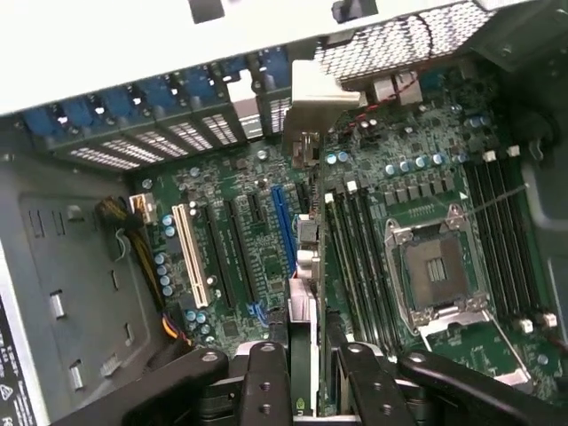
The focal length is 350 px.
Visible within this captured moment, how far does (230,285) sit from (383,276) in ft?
0.423

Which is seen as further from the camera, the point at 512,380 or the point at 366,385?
the point at 512,380

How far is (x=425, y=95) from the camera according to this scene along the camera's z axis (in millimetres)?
294

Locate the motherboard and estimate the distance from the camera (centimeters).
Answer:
(265,258), 29.6 centimeters

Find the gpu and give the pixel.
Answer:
(305,258)

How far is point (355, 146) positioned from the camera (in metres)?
0.296

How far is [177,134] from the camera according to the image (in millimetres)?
221

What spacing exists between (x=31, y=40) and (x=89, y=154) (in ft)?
0.257

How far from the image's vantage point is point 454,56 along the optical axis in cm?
26.3

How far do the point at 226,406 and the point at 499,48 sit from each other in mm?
266

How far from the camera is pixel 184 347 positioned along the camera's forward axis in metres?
0.246

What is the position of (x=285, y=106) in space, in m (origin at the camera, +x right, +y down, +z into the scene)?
(0.001, -0.070, 0.220)

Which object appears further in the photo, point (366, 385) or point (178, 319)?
point (178, 319)

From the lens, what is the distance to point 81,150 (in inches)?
7.95

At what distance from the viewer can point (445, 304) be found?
29.5 centimetres

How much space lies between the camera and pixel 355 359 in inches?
3.93

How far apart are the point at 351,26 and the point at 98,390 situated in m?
0.226

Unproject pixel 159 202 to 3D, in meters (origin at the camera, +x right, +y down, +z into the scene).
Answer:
(-0.105, -0.012, 0.295)

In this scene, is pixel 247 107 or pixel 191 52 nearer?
pixel 191 52
